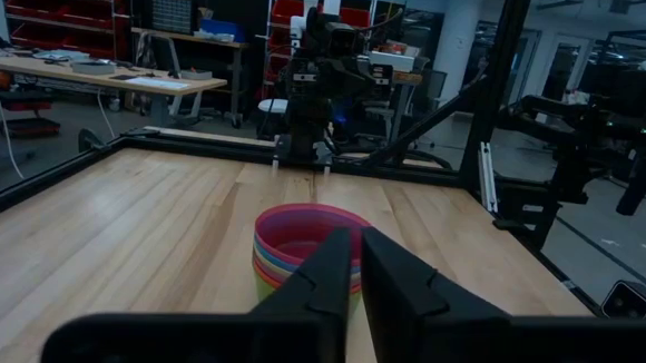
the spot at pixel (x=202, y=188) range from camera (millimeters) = 596
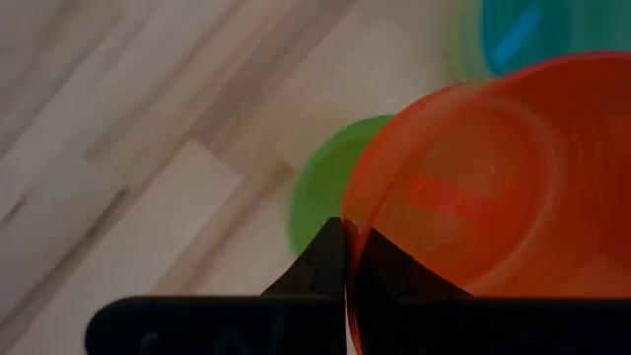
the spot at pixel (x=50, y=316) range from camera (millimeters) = 204
